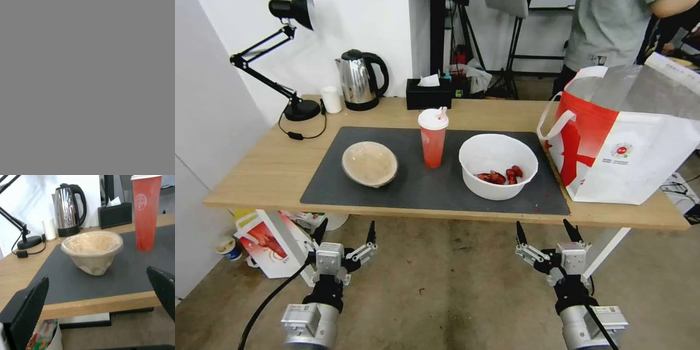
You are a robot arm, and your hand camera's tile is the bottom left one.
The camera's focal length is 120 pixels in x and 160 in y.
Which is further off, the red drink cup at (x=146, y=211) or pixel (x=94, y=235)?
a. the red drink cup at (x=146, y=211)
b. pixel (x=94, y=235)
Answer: b.
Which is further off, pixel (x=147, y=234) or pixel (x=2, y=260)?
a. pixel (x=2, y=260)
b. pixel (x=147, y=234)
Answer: a.
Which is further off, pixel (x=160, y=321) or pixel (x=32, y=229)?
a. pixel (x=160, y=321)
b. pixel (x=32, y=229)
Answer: a.
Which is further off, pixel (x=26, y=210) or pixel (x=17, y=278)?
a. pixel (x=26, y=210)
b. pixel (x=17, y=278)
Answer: a.
